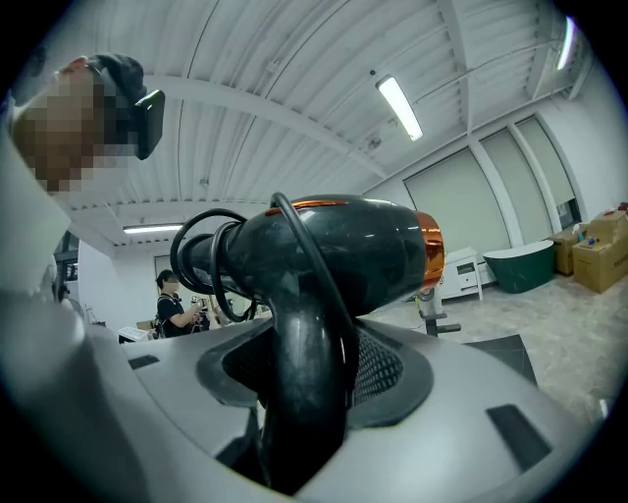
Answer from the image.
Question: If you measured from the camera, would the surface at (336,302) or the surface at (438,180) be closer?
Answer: surface at (336,302)

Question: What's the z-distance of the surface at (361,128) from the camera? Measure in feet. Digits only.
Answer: 6

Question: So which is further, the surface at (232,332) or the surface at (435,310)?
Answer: surface at (435,310)

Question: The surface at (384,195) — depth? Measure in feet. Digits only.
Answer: 11

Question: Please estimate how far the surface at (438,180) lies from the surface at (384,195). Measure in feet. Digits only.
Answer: 4

